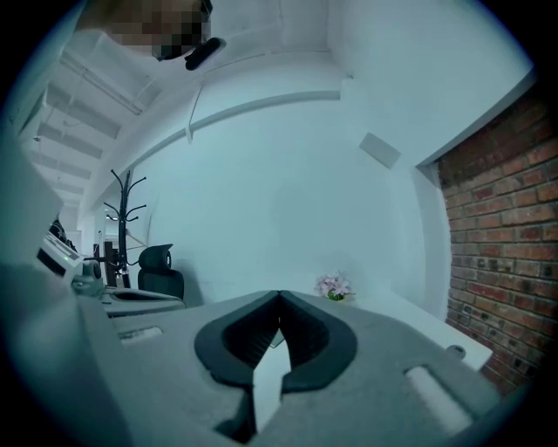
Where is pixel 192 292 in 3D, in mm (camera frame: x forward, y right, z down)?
(777, -622, 483)

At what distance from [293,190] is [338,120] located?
64.7 cm

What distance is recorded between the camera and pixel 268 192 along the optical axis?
0.772m

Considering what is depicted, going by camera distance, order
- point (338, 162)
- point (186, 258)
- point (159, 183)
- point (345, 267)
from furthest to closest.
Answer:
point (159, 183), point (186, 258), point (338, 162), point (345, 267)

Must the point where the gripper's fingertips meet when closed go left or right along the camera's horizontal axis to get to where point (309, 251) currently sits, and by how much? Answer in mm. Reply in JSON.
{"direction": "right", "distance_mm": 169}

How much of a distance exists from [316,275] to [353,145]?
84.3cm

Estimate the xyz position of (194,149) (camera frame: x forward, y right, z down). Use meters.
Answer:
(0.919, -0.719, -0.628)

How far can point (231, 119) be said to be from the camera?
901 mm

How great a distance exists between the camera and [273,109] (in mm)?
852

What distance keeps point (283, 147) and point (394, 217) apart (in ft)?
2.665

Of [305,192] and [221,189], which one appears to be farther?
[221,189]

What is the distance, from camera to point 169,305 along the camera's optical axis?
110 mm

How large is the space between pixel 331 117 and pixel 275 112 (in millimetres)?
430

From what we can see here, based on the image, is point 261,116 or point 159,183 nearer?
point 261,116

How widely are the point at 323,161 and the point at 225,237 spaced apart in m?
0.765

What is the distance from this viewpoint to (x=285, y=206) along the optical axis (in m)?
0.746

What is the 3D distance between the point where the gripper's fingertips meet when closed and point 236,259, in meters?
0.713

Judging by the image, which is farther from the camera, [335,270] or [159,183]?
[159,183]

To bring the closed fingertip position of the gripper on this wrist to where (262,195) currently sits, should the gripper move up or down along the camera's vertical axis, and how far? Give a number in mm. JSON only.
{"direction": "up", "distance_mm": 225}

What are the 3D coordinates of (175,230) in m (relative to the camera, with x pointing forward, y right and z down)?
(0.855, -0.795, 0.053)

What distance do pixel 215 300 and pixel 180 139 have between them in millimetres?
1451

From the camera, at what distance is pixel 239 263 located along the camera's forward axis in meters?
0.749

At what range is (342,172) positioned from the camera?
718mm

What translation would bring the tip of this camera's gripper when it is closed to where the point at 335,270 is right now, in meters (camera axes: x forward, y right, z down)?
(0.555, 0.305, 0.196)

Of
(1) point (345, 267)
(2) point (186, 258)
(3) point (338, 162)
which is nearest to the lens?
(1) point (345, 267)

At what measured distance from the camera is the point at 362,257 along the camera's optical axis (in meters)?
0.647

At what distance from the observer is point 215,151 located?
876mm
